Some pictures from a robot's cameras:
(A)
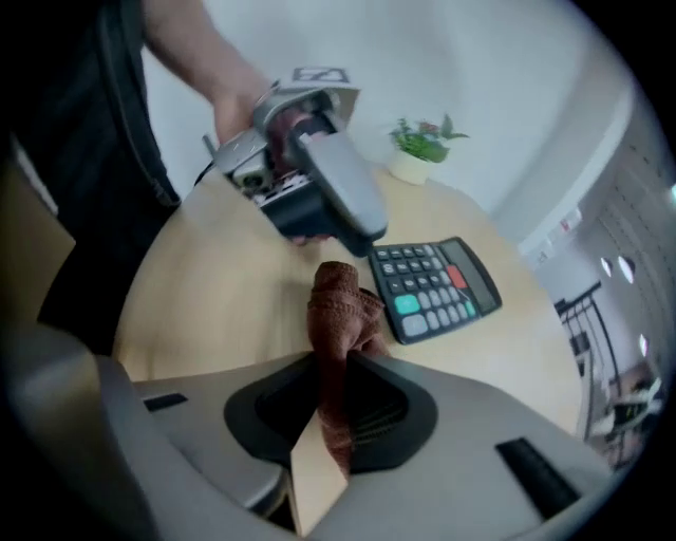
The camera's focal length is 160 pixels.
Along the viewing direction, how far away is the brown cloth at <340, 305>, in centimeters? Roughly 9.4 cm from the viewpoint.
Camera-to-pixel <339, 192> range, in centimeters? 8.1 cm from the camera.
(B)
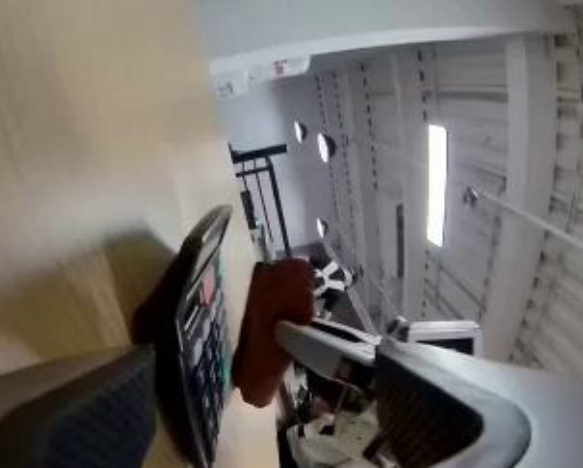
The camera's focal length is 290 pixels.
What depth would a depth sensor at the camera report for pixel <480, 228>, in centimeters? Approximately 282.3 cm.
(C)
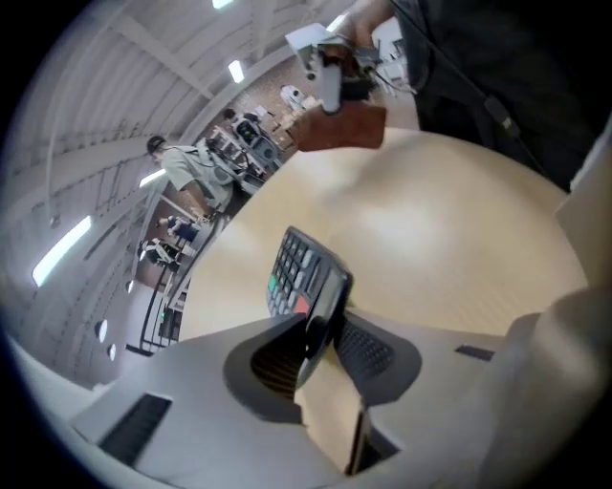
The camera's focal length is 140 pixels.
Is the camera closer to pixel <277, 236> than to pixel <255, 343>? no
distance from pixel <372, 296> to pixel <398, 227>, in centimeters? The distance is about 8.7 cm.
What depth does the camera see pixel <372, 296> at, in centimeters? I'd estimate 13.5 cm.
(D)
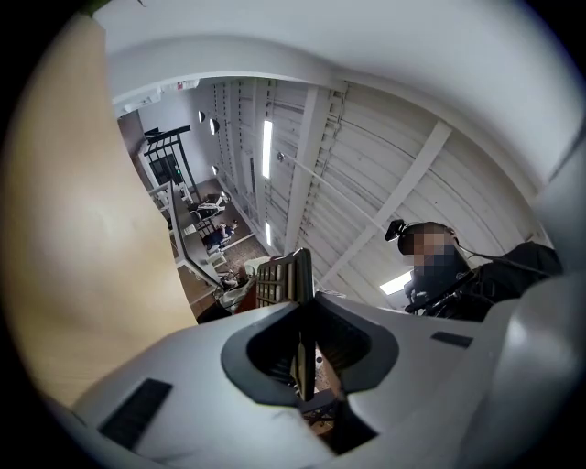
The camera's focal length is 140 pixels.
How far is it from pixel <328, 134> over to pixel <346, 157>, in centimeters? That's roughly 52.8 cm.
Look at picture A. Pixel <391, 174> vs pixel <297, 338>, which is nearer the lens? The nearer one is pixel <297, 338>.
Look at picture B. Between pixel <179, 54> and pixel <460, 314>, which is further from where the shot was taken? I'd go with pixel <460, 314>.
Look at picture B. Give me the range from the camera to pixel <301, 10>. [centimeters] It's about 104.8 cm away.
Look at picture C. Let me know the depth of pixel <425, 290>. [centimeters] The camera is 11.0 cm from pixel <425, 290>.
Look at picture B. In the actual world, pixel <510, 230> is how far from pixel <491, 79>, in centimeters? My estimate is 137.5 cm.
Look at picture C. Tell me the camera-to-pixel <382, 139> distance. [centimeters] It's about 19.8 cm away.
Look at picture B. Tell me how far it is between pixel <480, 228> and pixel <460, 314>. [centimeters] About 118.9 cm apart.
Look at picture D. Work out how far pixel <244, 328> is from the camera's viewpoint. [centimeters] 6.1 cm.
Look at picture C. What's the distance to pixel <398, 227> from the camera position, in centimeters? About 16.1 cm from the camera.
